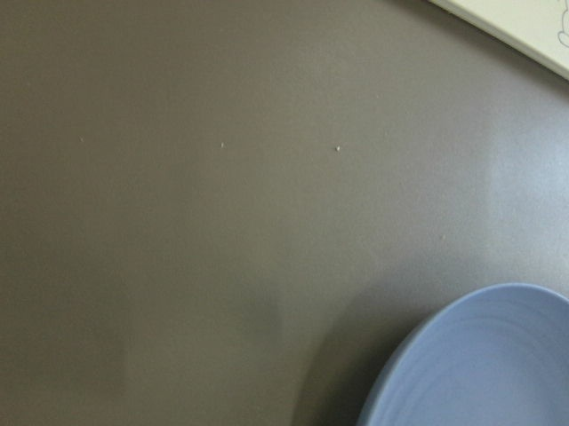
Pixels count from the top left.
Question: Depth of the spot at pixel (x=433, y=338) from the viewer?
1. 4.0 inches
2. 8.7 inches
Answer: 2

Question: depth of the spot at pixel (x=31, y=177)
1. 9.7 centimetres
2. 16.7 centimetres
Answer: 2

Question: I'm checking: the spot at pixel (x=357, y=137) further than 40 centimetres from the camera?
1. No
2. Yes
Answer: 1

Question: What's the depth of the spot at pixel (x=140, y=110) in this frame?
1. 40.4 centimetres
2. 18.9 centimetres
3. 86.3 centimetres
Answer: 2

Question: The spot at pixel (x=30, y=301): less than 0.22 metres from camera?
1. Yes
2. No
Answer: 1

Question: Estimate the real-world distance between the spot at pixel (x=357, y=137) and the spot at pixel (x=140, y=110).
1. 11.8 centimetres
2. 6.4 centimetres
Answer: 1

